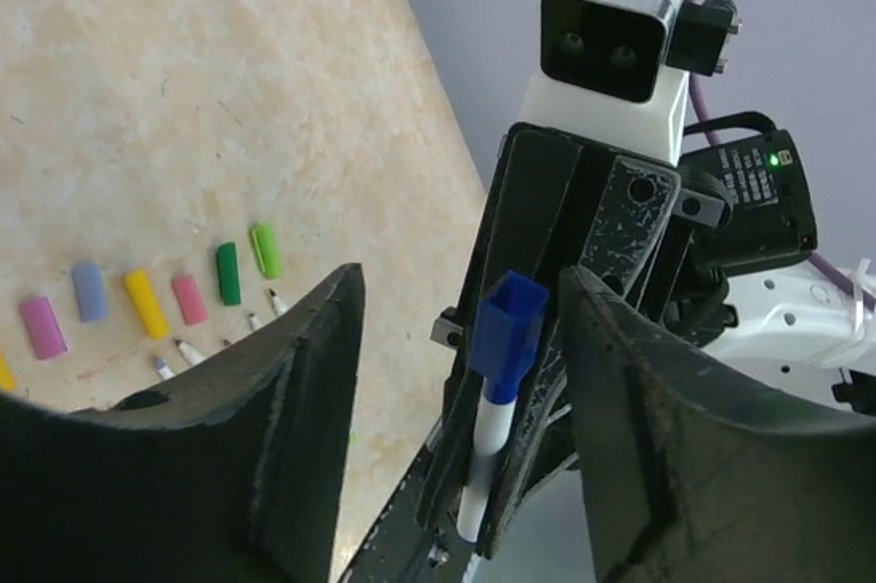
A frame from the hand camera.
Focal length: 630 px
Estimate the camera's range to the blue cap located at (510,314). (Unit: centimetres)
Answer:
Estimated at 14.5 cm.
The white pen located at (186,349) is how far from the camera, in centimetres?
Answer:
It's 37.7 cm away.
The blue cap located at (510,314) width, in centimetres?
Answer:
Looks like 1.6 cm.
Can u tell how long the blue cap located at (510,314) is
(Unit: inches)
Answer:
Probably 1.3 in.
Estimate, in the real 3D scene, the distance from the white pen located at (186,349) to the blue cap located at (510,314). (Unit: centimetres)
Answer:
Roughly 30.0 cm.
